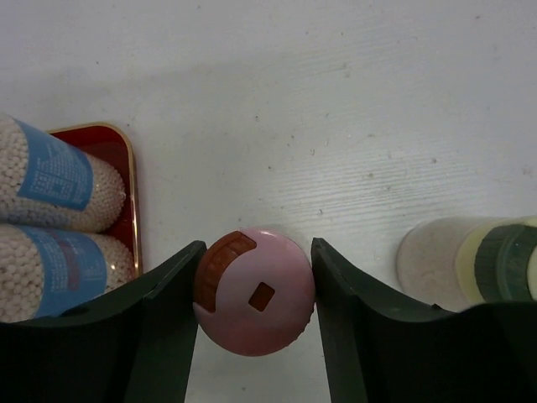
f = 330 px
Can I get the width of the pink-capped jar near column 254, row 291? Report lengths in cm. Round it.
4
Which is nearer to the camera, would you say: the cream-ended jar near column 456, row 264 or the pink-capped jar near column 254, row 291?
pink-capped jar
